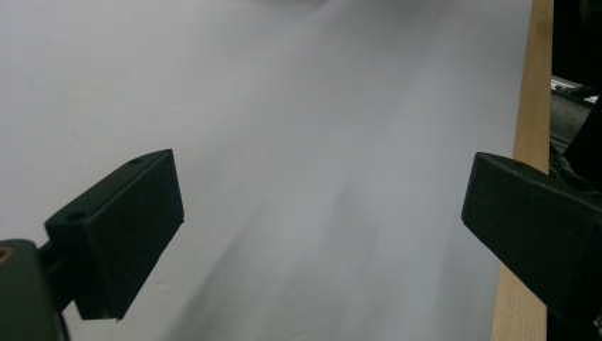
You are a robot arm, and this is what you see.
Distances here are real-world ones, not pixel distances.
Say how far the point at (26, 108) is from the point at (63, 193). About 0.068 metres
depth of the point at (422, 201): About 0.158 metres
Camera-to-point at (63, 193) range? About 0.139 metres
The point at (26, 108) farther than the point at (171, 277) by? About 0.046 metres
